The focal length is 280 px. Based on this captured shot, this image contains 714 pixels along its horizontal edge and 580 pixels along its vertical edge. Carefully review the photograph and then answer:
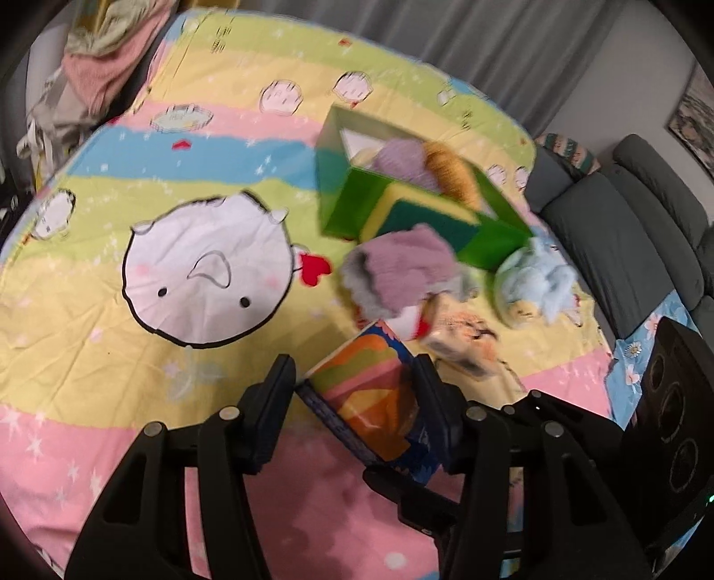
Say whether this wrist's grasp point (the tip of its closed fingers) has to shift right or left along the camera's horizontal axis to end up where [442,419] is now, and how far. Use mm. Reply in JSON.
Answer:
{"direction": "right", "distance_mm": 27}

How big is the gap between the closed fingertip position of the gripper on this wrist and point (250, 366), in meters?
0.07

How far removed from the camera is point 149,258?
6.45 inches

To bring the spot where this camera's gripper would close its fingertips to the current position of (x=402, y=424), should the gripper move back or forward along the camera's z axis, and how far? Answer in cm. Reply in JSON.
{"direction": "back", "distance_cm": 2.5}

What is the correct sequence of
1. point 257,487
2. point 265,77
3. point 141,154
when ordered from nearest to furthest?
1. point 257,487
2. point 141,154
3. point 265,77

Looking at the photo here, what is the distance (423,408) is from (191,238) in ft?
0.67

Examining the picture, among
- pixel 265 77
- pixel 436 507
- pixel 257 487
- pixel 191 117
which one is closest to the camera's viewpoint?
pixel 436 507

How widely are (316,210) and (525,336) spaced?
0.947 ft

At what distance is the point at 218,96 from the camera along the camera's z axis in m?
0.34

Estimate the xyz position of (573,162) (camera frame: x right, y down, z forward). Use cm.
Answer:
(93.5, -56.4, 81.5)

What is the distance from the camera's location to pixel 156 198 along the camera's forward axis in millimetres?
196

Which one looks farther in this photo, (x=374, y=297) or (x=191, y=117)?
(x=191, y=117)

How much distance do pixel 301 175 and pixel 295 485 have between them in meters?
0.31

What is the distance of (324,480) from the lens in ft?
0.43

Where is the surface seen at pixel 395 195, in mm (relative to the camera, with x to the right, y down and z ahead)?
(28, -73, 196)

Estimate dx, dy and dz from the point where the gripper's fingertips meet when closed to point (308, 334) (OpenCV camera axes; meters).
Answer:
(-0.035, -0.004, 0.061)

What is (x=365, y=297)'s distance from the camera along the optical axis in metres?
0.19

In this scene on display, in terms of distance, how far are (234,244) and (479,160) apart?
2.137 feet

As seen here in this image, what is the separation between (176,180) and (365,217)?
202mm

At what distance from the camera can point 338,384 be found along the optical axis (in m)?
0.11

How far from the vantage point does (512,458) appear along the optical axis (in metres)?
0.06

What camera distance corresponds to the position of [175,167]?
0.23 m

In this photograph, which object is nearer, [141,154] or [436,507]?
[436,507]

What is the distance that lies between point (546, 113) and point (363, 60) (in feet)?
4.28

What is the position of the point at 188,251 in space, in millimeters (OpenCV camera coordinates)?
(-132, -32, 182)

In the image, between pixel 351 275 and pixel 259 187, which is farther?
pixel 259 187

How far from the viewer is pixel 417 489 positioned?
88mm
